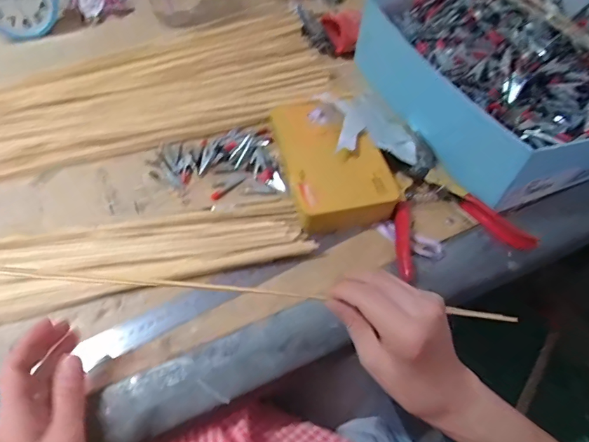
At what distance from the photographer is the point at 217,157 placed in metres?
0.489

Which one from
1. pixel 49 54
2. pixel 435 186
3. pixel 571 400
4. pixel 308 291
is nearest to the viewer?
pixel 308 291

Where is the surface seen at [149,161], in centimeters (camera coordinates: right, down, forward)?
(-18.1, -7.4, 49.4)

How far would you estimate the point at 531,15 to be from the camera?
529 mm

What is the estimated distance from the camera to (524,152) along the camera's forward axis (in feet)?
1.326

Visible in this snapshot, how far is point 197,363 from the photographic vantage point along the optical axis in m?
0.362

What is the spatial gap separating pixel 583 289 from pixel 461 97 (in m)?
0.866

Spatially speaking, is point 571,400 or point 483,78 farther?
point 571,400

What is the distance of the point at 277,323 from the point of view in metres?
0.390

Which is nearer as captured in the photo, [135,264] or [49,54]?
[135,264]

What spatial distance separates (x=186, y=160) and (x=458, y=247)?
0.320 m

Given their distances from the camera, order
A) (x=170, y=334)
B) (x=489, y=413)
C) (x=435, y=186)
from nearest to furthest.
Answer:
(x=489, y=413), (x=170, y=334), (x=435, y=186)

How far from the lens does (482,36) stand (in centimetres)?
53.8

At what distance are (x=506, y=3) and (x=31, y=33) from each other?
689 mm

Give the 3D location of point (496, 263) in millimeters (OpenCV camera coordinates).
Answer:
(206, 44, 440)

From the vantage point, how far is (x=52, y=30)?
64.2 centimetres

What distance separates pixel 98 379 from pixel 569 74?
60.7cm

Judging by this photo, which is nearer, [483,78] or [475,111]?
[475,111]

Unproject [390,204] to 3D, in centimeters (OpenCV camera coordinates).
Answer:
(9.7, -1.6, 43.2)

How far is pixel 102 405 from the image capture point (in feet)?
1.110

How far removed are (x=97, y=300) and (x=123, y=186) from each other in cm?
14.6

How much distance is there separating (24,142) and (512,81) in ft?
1.967

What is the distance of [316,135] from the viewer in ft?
1.532
